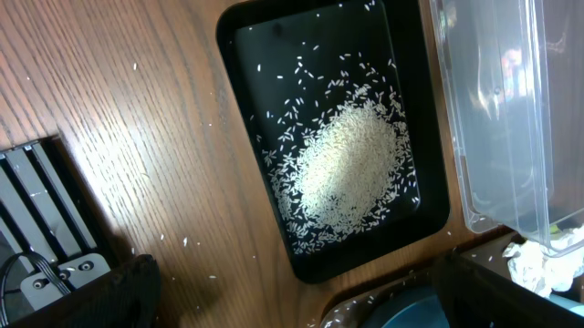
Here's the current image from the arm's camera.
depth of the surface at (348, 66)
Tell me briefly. Somewhere near 30.5 centimeters.
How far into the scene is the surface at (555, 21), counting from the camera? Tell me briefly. About 34.9 centimeters.
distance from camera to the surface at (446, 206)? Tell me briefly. Looks like 32.9 centimeters.
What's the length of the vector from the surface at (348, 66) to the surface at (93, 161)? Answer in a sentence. They're about 26.2 centimeters apart.
